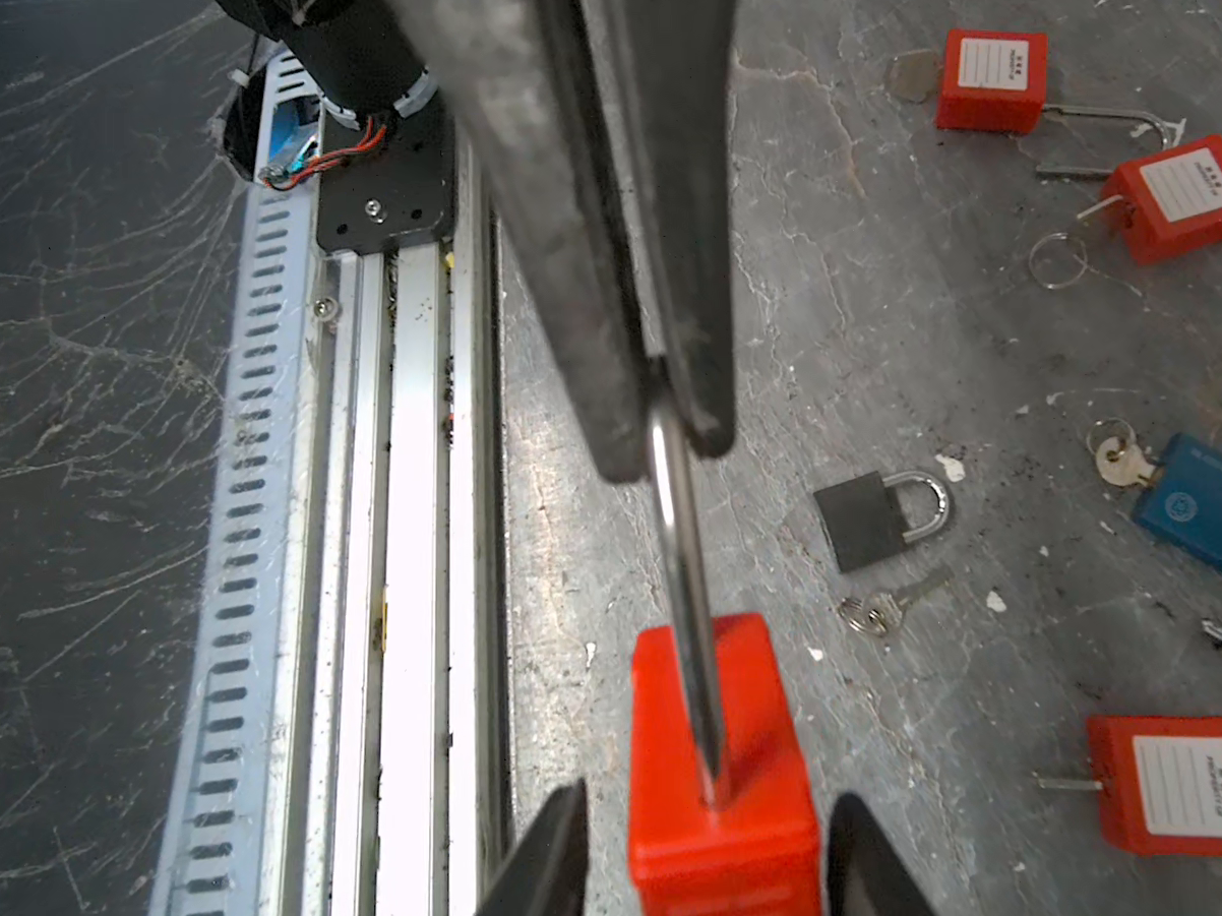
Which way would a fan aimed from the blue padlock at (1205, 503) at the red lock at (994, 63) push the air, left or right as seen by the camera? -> left
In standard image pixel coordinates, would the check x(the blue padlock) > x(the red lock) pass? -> yes
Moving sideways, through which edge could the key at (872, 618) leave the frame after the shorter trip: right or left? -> right
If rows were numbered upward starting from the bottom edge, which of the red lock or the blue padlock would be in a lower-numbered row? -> the blue padlock
